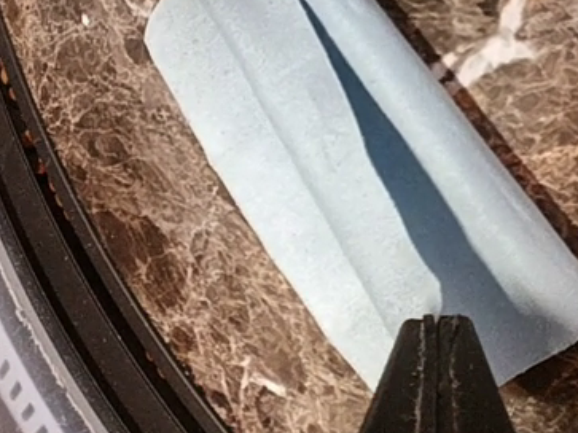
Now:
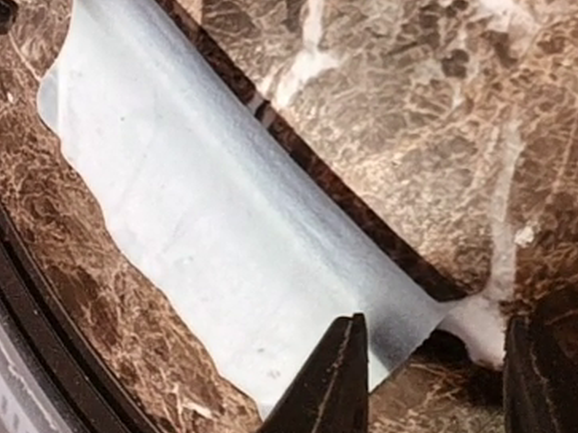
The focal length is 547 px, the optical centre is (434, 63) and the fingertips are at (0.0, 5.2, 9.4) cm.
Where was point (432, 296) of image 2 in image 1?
out of view
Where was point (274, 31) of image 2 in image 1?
[467, 10]
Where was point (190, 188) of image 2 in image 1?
[347, 146]
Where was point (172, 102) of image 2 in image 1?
[352, 50]
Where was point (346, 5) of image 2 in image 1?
[551, 2]
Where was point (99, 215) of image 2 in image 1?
[190, 166]
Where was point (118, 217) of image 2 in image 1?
[225, 168]
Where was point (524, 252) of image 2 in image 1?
out of view
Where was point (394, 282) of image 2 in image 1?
[565, 271]
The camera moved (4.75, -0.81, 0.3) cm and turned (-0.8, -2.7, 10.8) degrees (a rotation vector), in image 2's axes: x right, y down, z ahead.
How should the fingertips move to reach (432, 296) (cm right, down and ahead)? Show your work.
Match in image 1: out of view, so can't triangulate
Depth by eye: about 10.7 cm
Right of the camera: about 0.0 cm
Down from the camera: about 4.9 cm
Offset = (right, down, depth) - fingertips = (0.0, 4.9, 10.7) - (0.0, 5.2, 9.4) = (0.0, -0.3, 1.3) cm
Would closing now pinch that exact spot? maybe
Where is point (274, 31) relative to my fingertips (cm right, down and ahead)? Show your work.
Match in image 1: (467, 10)
Lens distortion: small
Corrected for the turn = (467, 10) rotated by (0.8, 2.7, -10.8) degrees = (482, -6)
Parallax in x = 482 - 274 = 208 px
Pixels from centre = 482 - 434 = 48 px
Depth = (focal length * move right - pixels from centre * move ahead) / parallax = (547 * 4.75 - 48 * 0.3) / 208 = (2598.25 - 14.4) / 208 = 2583.85 / 208 = 12.4 cm
Right of the camera: about -3.8 cm
Down from the camera: about -0.8 cm
Offset = (right, down, depth) - fingertips = (-3.8, -0.8, 12.4) - (0.0, 5.2, 9.4) = (-3.8, -6.0, 3.0) cm
Would closing now pinch that exact spot? no
